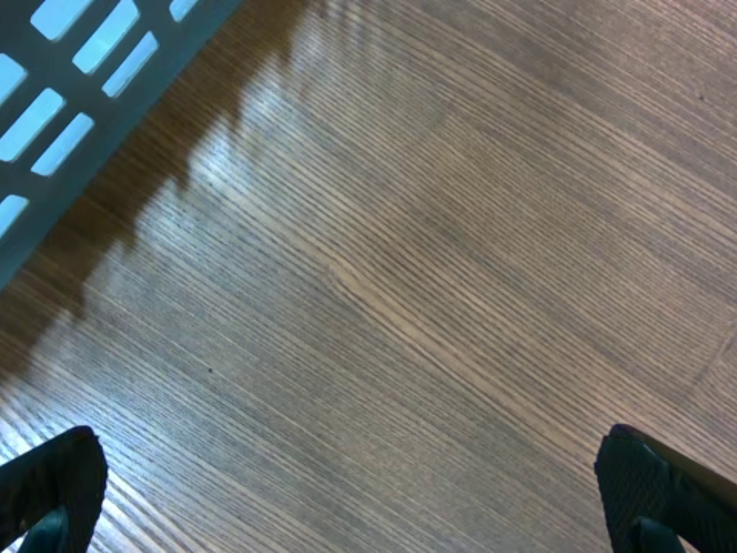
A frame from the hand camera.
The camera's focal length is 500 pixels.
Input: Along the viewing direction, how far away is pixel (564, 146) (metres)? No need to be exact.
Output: 0.23
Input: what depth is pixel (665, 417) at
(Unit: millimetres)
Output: 223
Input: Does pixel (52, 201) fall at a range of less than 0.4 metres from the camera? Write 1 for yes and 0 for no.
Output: 1
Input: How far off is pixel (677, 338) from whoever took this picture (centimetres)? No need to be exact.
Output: 23
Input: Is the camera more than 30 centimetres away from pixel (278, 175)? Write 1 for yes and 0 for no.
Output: 0
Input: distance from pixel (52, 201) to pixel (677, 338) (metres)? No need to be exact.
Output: 0.27
